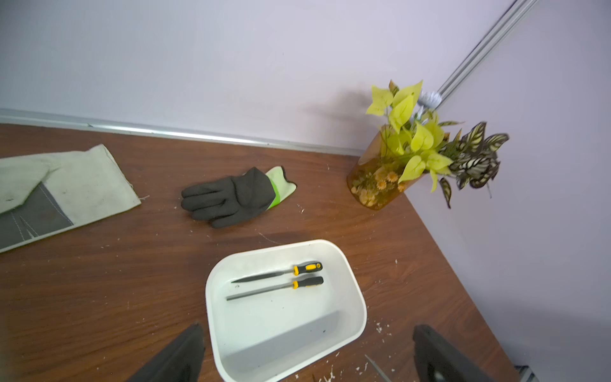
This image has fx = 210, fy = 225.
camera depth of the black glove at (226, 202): 41 centimetres
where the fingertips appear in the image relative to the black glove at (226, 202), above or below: Below
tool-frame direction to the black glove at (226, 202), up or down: Down
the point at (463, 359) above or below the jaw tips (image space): Below
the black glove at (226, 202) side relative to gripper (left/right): Left
